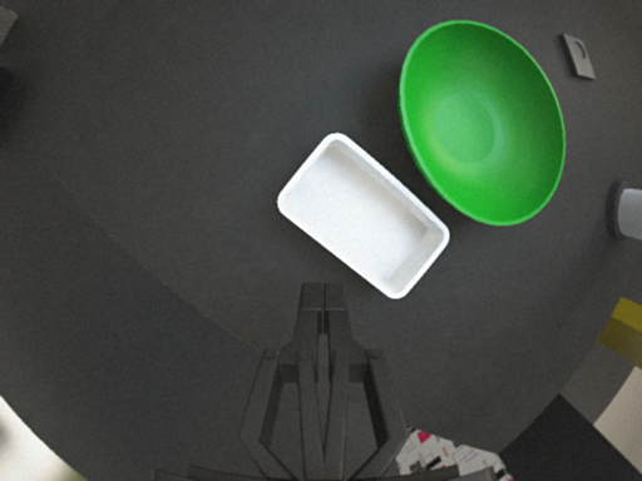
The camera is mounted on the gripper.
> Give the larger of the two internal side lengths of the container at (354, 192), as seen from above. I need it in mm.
110
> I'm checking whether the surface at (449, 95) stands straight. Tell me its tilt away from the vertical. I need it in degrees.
86
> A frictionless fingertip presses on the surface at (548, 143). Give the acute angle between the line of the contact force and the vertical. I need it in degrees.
68
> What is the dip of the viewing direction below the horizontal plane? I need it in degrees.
79
